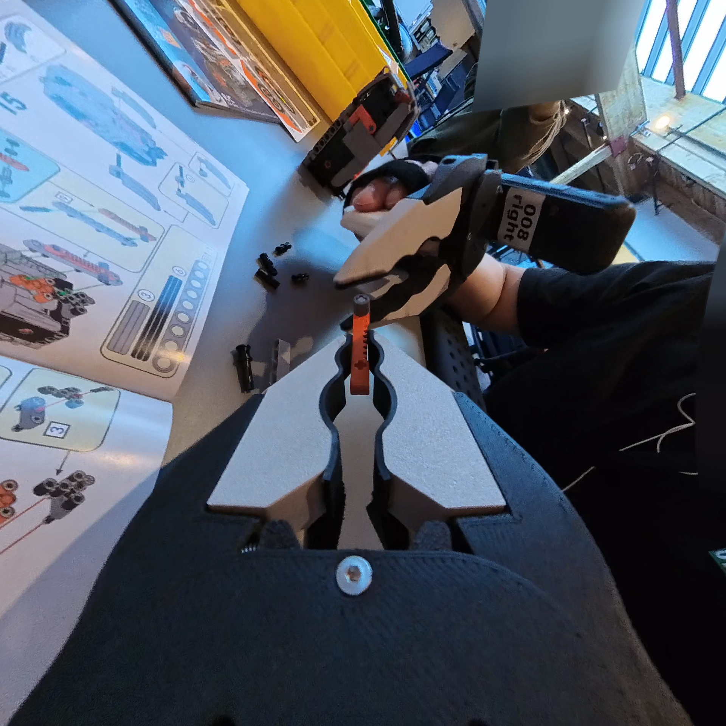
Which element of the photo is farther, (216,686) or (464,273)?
(464,273)

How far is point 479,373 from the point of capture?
216.0 cm

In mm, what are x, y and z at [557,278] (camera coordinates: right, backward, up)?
(260, -407, 113)

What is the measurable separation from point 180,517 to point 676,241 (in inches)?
284.66

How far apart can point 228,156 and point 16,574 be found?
259 millimetres

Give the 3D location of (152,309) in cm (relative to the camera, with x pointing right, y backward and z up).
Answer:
(-8.8, -12.7, 2.2)

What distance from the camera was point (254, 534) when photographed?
0.199 ft

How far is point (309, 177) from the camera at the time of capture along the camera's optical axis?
32.1 cm

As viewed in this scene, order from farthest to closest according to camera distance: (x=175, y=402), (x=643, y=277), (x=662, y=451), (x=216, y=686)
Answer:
(x=643, y=277)
(x=662, y=451)
(x=175, y=402)
(x=216, y=686)

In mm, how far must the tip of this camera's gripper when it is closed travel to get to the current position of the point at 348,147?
248

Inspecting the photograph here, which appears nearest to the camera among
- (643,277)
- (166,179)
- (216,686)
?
(216,686)

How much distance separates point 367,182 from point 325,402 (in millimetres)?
170

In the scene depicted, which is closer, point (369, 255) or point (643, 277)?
point (369, 255)

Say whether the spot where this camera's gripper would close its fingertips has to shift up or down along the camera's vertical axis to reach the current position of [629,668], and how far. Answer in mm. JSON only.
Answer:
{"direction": "down", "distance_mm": 58}

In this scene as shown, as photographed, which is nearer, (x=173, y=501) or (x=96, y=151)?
(x=173, y=501)

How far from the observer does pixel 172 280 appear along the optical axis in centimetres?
14.2

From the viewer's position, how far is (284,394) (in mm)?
95

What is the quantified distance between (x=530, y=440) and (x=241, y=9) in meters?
0.63

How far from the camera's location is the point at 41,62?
0.14m

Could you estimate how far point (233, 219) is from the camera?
0.20m

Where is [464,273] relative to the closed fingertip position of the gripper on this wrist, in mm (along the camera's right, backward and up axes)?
(78, -80, 54)

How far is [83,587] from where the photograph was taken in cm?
8.1

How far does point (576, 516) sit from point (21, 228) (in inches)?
7.33

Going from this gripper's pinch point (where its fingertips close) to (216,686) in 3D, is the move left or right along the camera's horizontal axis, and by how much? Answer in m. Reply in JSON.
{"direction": "left", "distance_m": 0.018}

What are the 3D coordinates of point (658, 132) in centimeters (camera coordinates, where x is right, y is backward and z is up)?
(463.4, -477.1, 361.6)

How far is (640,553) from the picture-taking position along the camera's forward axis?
0.820 ft

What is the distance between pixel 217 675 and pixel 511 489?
6.0cm
